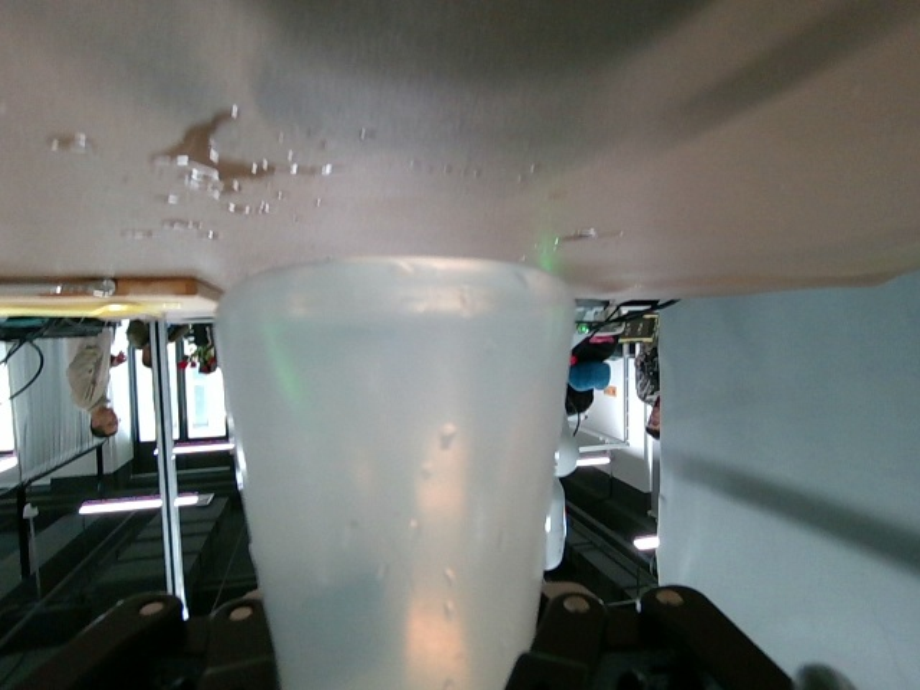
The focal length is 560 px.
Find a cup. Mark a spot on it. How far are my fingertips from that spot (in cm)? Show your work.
Where the fingertips would meet: pixel (426, 549), depth ≈ 16.4 cm
Cup: pixel (397, 384), depth ≈ 10.3 cm
Ahead = object depth - fingertip depth = 10.3 - 16.4 = -6.1 cm
Right of the fingertips ≈ -0.1 cm
Down from the fingertips ≈ -5.3 cm
Total distance = √(ahead² + right² + down²) = √((-6.1)² + (-0.1)² + (-5.3)²) = 8.1 cm
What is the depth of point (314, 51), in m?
0.10
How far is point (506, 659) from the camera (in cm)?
11.0
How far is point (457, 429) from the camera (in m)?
0.11
